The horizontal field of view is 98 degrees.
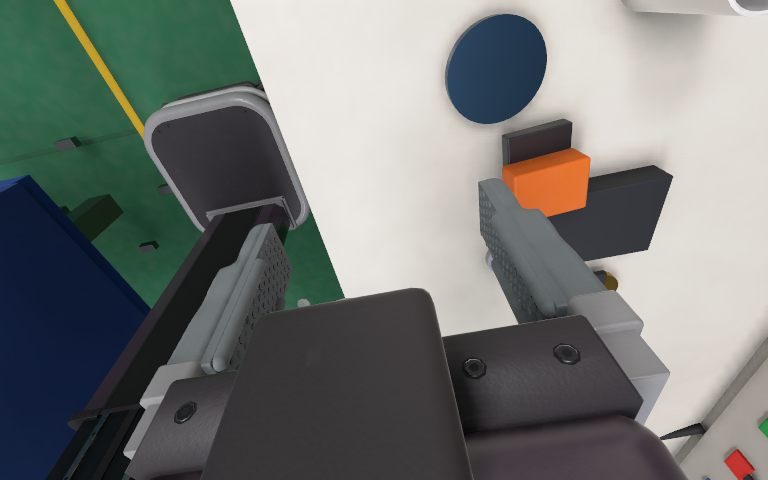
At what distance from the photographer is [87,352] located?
79.5 centimetres

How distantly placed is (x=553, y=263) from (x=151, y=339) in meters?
0.788

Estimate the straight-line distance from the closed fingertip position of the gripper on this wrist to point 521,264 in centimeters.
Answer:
7.3

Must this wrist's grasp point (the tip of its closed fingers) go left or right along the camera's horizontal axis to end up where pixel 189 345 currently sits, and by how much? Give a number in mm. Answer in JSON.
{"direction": "left", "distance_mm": 56}

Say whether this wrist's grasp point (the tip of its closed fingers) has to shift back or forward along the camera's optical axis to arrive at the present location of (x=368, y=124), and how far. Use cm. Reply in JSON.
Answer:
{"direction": "forward", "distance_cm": 19.8}

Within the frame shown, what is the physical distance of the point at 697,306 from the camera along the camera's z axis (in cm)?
56.6

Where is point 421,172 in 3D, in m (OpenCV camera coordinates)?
(0.044, -0.080, 0.392)

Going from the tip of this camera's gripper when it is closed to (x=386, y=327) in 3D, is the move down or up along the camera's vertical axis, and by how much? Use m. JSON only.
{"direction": "down", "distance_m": 0.019}

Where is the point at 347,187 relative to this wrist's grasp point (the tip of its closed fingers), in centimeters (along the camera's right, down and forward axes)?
(-4.1, -5.7, 24.0)

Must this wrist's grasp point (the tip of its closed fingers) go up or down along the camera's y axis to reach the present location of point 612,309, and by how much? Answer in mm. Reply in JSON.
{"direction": "down", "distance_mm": 23}

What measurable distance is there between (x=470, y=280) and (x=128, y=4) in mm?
1214

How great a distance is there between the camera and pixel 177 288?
0.783m

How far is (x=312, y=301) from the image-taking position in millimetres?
1687

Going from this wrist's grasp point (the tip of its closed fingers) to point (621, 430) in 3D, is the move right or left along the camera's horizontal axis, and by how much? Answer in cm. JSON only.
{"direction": "right", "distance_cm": 4.0}

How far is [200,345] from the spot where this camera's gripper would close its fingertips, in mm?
87

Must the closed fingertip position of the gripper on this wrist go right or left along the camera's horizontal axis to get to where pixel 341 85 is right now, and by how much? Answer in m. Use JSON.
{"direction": "left", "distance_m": 0.040}

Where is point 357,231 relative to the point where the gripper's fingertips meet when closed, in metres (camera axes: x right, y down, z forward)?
(-0.032, -0.005, 0.278)

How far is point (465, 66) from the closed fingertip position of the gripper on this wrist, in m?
0.239

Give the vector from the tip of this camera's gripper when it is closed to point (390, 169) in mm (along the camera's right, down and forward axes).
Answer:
(10, -76, 230)

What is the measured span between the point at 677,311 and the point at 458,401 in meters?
0.713
